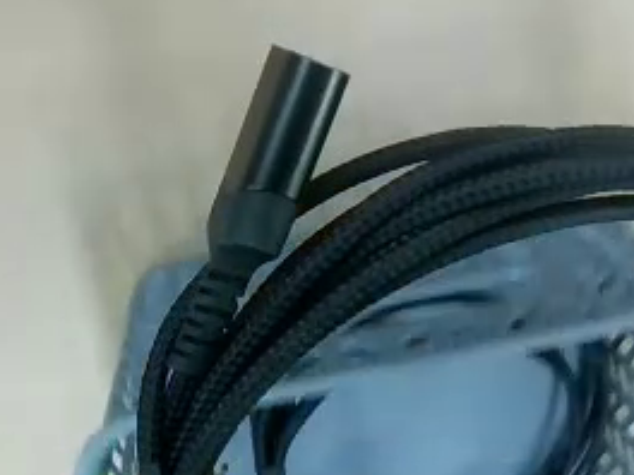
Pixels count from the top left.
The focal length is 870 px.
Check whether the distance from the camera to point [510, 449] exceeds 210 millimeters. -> Yes.
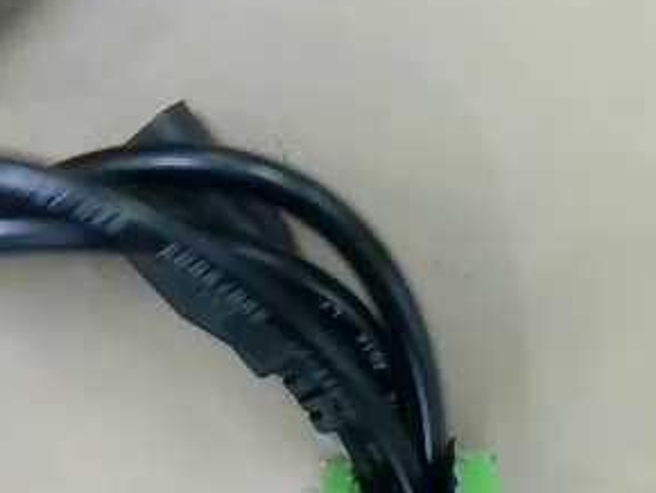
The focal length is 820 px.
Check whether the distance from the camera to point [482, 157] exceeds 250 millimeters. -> No.
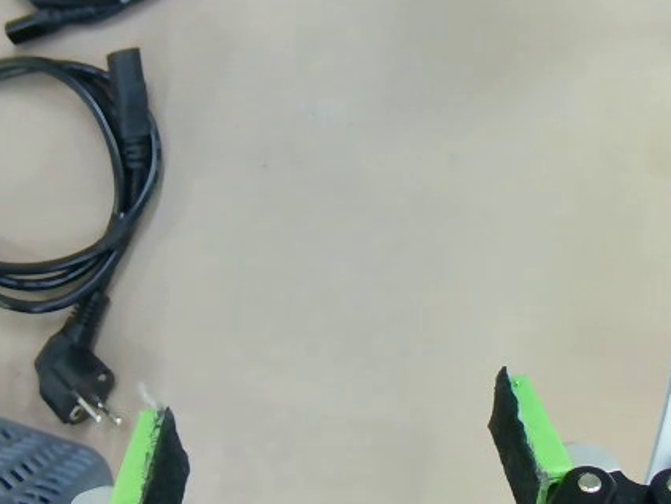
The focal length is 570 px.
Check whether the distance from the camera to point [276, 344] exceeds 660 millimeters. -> No.
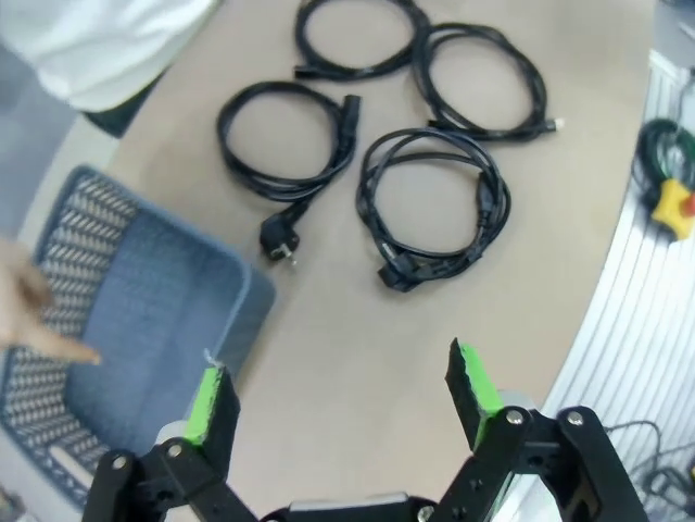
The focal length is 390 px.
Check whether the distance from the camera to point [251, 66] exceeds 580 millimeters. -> No.
